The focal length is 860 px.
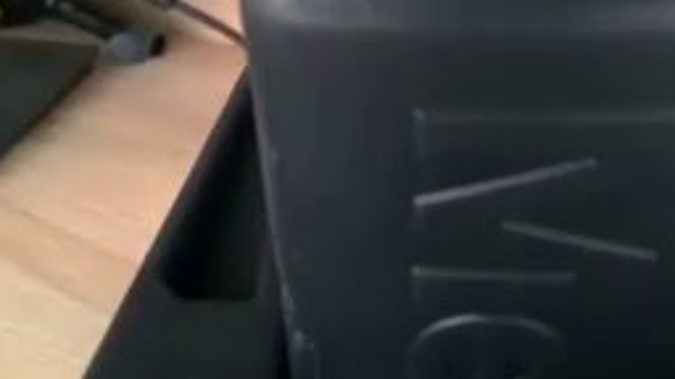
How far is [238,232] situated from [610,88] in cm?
4.9

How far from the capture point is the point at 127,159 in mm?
504

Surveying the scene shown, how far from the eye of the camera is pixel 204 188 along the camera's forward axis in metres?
0.09

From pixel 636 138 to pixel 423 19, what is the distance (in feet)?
0.05

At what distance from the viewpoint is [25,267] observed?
0.42 meters

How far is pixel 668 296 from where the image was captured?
2.49 inches

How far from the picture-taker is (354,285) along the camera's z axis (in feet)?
0.21

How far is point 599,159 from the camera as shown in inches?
2.14

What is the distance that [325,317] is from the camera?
0.219 feet

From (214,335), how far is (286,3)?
39 mm

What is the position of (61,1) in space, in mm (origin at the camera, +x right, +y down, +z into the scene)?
(-201, -139, 641)

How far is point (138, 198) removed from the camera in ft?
1.54

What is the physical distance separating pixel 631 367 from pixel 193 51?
1.897ft

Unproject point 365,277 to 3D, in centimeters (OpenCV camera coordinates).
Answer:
(0.2, 0.6, 6.3)

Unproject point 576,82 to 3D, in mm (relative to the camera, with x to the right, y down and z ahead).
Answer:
(14, -6, 50)

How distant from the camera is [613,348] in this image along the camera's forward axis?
68 mm
